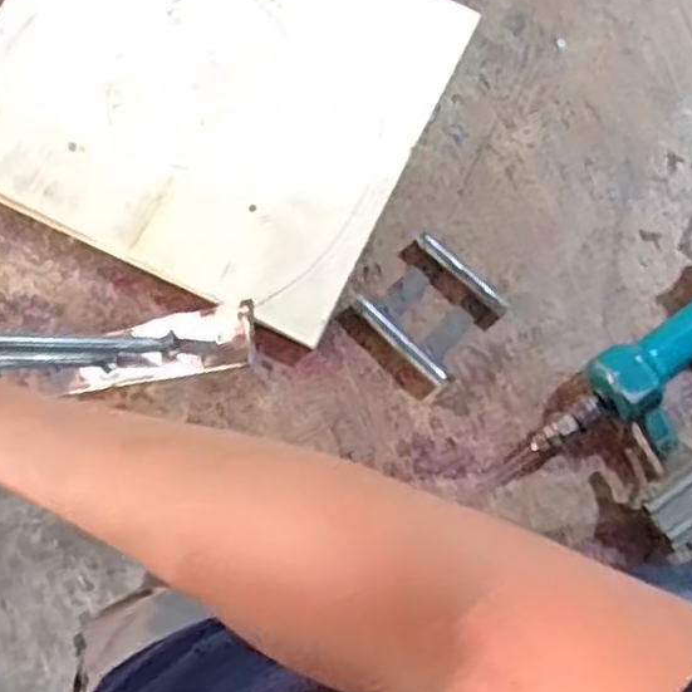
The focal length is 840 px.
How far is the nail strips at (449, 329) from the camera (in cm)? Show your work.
Endpoints: (399, 379), (491, 287)
Actual size ~ 10.6 cm
Size in the image = sqrt((491 - 399)**2 + (379 - 287)**2) = 130 px
Distance = focal length * actual size / size in the image = 840 * 10.6 / 130 = 68.5 cm
